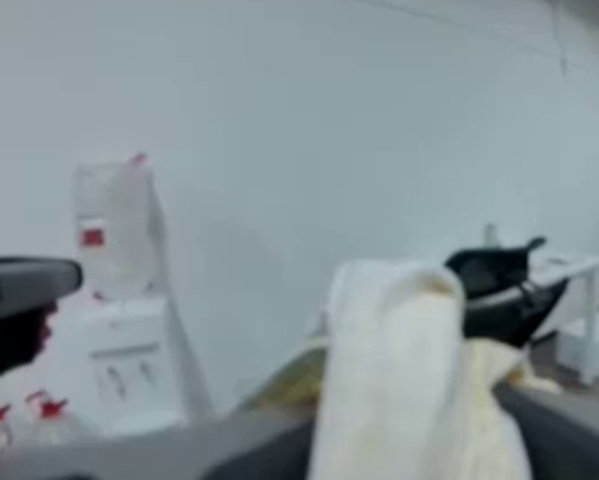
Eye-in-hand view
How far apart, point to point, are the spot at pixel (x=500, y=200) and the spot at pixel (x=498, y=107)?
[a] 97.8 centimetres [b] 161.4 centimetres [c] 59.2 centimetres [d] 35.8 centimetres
[c]
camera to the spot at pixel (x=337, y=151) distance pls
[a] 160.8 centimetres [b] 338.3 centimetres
[a]
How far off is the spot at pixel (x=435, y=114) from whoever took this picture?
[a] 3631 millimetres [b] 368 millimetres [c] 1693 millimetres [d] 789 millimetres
[c]
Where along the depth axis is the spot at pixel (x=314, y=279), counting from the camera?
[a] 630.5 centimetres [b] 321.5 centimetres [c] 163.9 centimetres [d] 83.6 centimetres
[c]
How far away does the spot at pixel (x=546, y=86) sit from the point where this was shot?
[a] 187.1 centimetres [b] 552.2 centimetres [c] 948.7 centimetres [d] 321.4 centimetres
[a]
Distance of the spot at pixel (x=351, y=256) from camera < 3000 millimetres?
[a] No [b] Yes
[b]
